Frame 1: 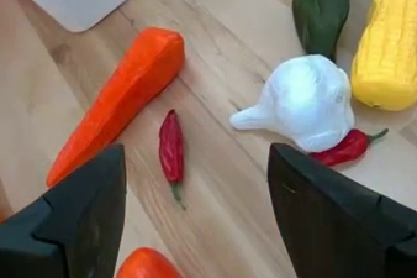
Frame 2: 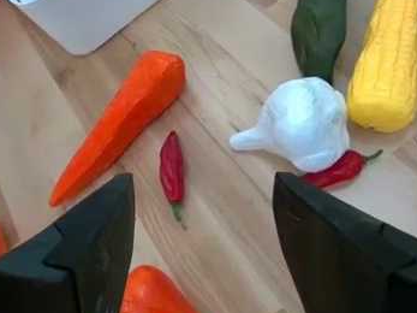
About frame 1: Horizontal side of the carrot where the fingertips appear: right
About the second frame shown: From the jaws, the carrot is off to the left as seen in the photo.
